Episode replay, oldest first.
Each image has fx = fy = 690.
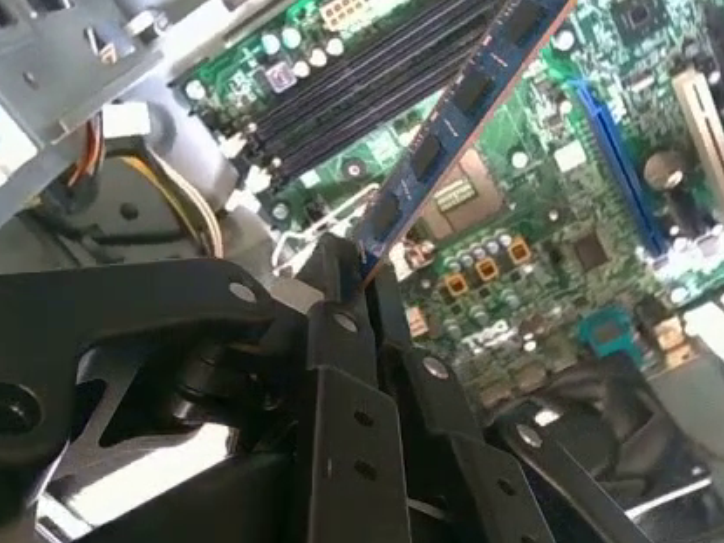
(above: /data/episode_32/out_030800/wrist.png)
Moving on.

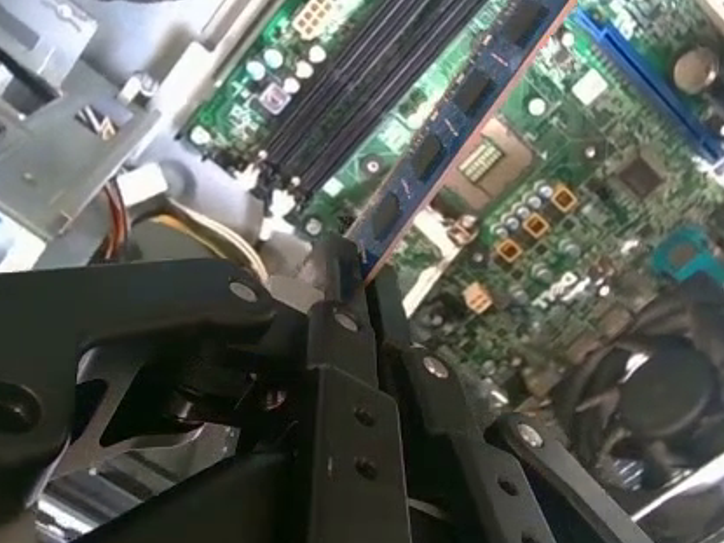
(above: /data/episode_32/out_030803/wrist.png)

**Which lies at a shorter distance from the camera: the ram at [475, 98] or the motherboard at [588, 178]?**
The ram is the nearer one.

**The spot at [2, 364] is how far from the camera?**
70 mm.

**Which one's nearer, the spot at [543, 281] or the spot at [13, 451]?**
Going with the spot at [13, 451].

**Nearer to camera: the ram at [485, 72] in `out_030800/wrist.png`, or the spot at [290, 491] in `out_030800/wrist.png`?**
The spot at [290, 491] in `out_030800/wrist.png`.

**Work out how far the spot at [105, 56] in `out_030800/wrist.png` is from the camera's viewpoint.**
Depth: 283 mm.

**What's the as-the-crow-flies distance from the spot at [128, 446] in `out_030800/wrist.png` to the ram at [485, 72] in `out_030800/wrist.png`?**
Roughly 101 mm.

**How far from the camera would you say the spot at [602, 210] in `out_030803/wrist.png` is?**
About 360 mm from the camera.

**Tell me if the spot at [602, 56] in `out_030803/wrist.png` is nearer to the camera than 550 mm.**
Yep.

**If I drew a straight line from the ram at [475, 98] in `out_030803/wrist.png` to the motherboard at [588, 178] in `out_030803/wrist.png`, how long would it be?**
My estimate is 225 mm.

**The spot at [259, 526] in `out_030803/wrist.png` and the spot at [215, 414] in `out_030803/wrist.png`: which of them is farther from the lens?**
That's the spot at [215, 414] in `out_030803/wrist.png`.

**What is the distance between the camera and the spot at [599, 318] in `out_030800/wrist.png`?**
Depth: 388 mm.

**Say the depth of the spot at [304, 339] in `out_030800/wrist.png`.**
Somewhere near 107 mm.

